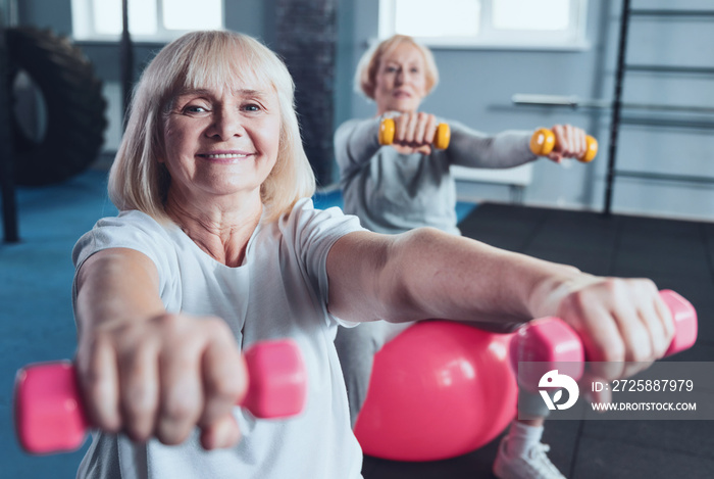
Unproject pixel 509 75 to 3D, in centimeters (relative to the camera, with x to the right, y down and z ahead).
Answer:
(117, -126, 482)

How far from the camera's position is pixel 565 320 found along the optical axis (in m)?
0.49

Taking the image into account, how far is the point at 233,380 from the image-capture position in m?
0.37

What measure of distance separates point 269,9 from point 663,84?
10.3 feet

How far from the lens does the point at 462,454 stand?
1690 mm

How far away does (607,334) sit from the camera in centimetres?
46

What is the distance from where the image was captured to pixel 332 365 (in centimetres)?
90

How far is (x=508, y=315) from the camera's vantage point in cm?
63

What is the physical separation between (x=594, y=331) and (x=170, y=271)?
547 mm

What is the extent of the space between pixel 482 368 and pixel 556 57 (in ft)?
12.4

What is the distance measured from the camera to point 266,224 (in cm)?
96

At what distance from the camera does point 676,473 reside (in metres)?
1.62

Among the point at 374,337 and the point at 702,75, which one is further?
the point at 702,75

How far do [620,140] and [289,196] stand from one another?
168 inches

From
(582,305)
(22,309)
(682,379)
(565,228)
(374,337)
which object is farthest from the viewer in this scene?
(565,228)

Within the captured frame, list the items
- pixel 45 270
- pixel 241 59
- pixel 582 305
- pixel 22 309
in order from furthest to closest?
1. pixel 45 270
2. pixel 22 309
3. pixel 241 59
4. pixel 582 305

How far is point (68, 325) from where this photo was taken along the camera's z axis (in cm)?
246

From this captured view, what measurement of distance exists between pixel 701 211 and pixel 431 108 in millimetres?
2155

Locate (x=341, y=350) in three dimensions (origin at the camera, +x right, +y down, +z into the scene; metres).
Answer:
(-0.04, 0.25, 1.43)

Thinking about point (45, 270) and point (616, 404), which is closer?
point (616, 404)

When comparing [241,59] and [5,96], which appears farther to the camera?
[5,96]

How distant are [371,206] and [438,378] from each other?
0.65 metres

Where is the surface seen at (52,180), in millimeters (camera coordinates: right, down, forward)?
(-2493, -484, 5129)
